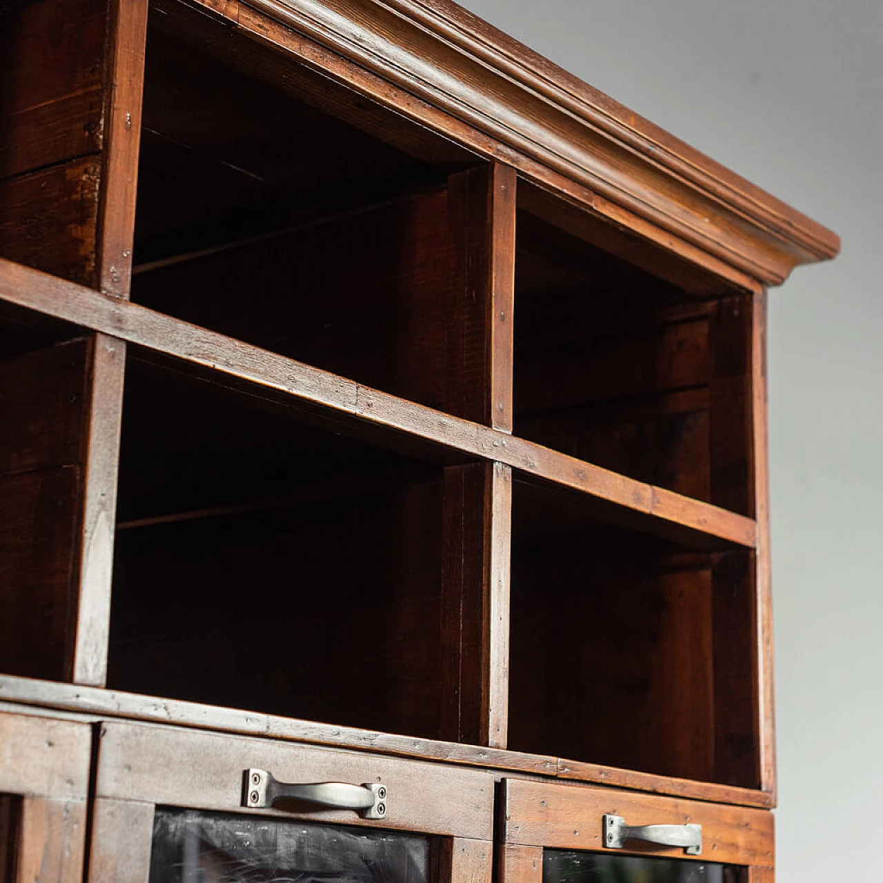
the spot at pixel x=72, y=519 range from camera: 5 feet
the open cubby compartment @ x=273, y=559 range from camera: 6 feet
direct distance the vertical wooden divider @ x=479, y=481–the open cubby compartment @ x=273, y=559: 1 foot
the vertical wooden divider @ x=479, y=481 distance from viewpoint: 5 feet
